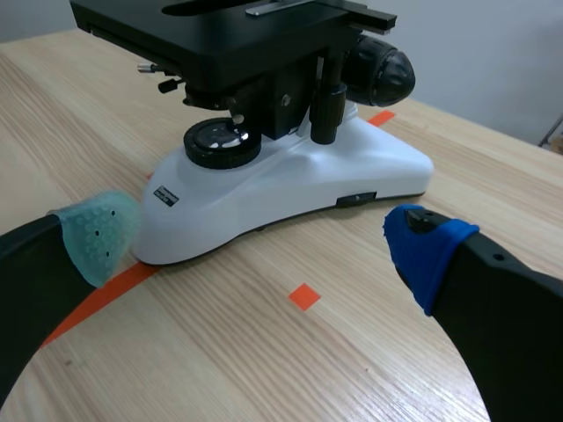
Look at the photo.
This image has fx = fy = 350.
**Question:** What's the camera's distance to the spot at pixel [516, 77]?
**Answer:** Close to 46.8 in.

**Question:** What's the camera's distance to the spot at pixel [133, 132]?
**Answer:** Close to 17.6 in.

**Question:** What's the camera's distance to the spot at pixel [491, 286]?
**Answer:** Close to 3.0 in.

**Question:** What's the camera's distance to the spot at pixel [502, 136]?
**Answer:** Close to 18.8 in.

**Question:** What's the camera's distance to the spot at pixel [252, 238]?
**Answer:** Close to 12.7 in.

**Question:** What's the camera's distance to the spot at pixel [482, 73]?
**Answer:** Close to 48.3 in.

